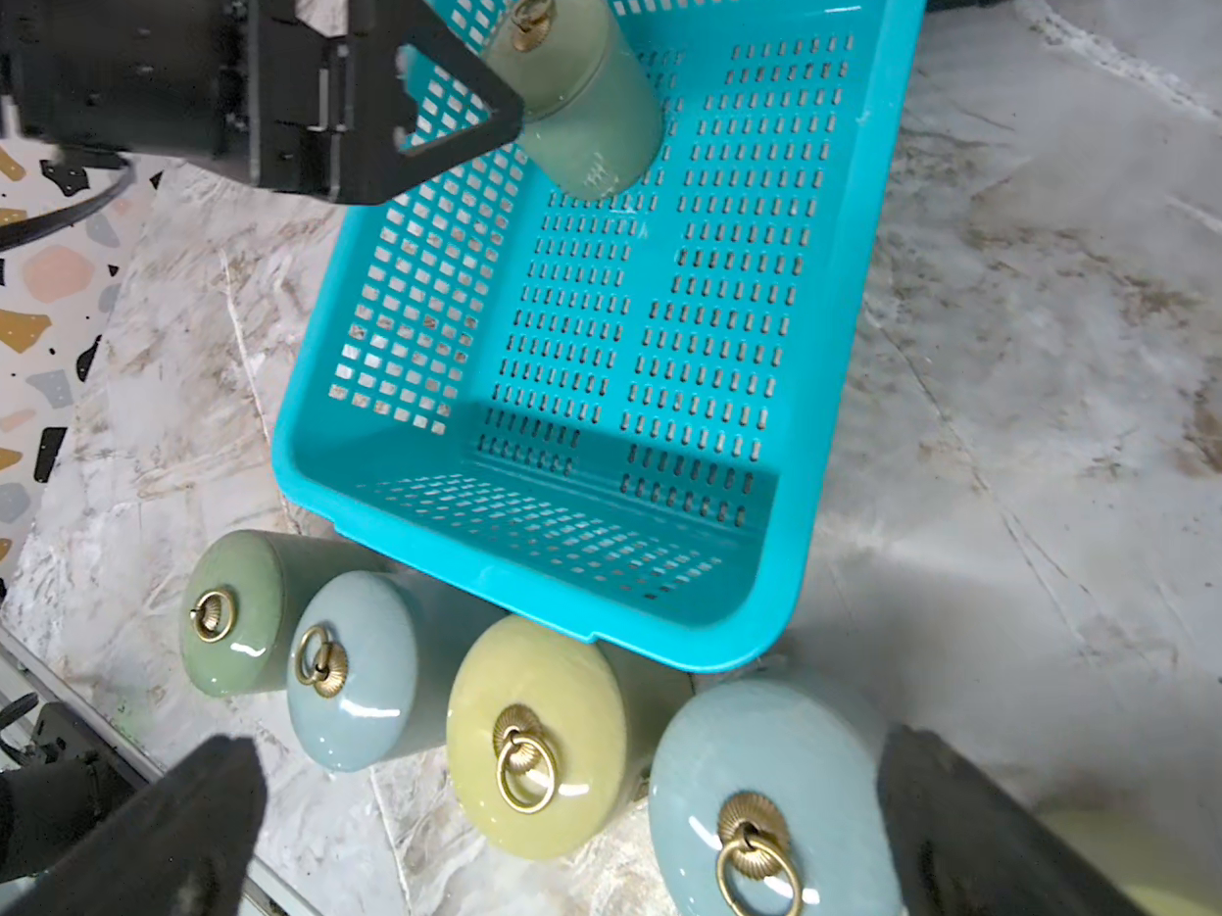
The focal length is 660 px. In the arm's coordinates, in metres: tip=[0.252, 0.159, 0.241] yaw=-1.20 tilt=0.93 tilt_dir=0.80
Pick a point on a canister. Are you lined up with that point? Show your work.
Canister: at (559, 719)
Going straight down, the gripper lands at: (790, 705)
Error right in the picture ≈ -0.081 m
Error up in the picture ≈ -0.007 m
Picture right, in the arm's axes = (cos(yaw), sin(yaw)) = (cos(-1.20), sin(-1.20)) = (0.362, -0.932)
Picture up, in the arm's axes = (-sin(yaw), cos(yaw)) = (0.932, 0.362)
Move = error right · picture right + error up · picture up = -0.081 · (0.362, -0.932) + (-0.007) · (0.932, 0.362) = (-0.036, 0.073) m
Goal = tip + move = (0.252, 0.159) + (-0.036, 0.073) = (0.216, 0.232) m
Length of the move = √((-0.036)² + 0.073²) = 0.081 m
Lined up (within 0.02 m)? 0.081 ≥ 0.02, so no
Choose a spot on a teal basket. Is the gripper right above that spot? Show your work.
Teal basket: at (559, 409)
Going straight down, the gripper lands at: (790, 705)
Error right in the picture ≈ -0.132 m
Error up in the picture ≈ 0.137 m
Picture right, in the arm's axes = (cos(yaw), sin(yaw)) = (cos(-1.20), sin(-1.20)) = (0.362, -0.932)
Picture up, in the arm's axes = (-sin(yaw), cos(yaw)) = (0.932, 0.362)
Move = error right · picture right + error up · picture up = -0.132 · (0.362, -0.932) + 0.137 · (0.932, 0.362) = (0.080, 0.173) m
Goal = tip + move = (0.252, 0.159) + (0.080, 0.173) = (0.332, 0.332) m
Length of the move = √(0.080² + 0.173²) = 0.191 m
Lined up (within 0.02 m)? 0.191 ≥ 0.02, so no
